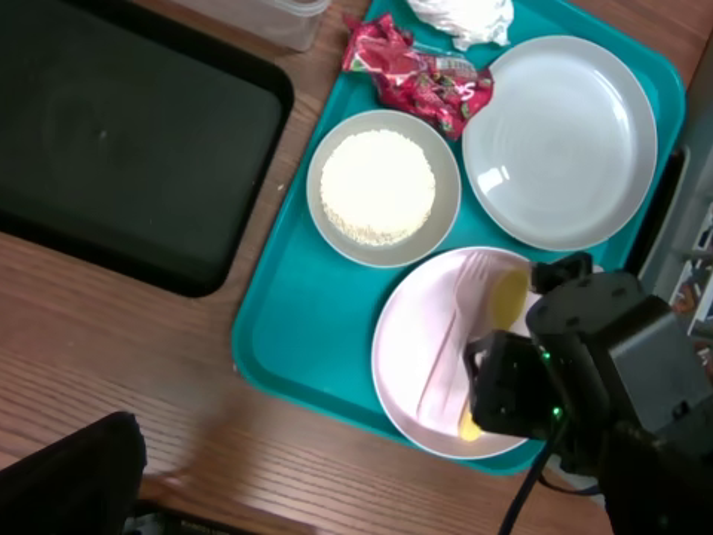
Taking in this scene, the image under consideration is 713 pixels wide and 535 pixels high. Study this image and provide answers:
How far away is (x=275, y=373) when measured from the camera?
16.22 inches

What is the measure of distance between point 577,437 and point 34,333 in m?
0.398

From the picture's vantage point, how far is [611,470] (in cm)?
9.1

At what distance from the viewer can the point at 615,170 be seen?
440 mm

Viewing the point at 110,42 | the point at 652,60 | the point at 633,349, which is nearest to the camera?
the point at 633,349

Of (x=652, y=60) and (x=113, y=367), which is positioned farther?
(x=652, y=60)

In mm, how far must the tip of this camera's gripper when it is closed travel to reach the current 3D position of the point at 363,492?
375

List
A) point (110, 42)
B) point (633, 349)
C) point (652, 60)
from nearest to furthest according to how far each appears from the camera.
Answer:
point (633, 349)
point (110, 42)
point (652, 60)

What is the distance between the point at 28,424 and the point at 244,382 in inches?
6.71

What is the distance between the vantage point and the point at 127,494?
0.091 m

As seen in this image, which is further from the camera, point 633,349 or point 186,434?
point 186,434

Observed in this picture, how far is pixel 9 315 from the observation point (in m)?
0.385

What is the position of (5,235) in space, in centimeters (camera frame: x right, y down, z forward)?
(-27.3, -2.5, 38.1)

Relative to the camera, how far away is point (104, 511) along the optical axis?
85mm

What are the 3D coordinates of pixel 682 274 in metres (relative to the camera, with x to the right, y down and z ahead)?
(0.265, 0.005, 0.379)

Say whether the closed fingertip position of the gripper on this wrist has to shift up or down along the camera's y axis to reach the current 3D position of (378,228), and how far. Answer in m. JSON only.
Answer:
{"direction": "up", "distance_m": 0.067}

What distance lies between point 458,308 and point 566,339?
0.216 m

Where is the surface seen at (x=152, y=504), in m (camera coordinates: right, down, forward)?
(-0.169, 0.197, 0.403)

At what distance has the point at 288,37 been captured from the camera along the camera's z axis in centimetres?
37.4

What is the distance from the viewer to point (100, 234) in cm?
38.9

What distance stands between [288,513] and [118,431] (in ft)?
1.255

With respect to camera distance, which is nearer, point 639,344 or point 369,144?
point 639,344

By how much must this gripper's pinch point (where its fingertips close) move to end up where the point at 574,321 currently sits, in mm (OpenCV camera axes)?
(98, -9, 123)

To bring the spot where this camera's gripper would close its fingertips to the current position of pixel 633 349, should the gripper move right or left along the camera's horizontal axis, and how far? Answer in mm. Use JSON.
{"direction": "right", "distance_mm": 111}

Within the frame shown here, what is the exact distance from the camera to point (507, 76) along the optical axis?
1.375ft

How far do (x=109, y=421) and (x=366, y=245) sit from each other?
1.077 ft

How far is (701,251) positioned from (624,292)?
0.215 metres
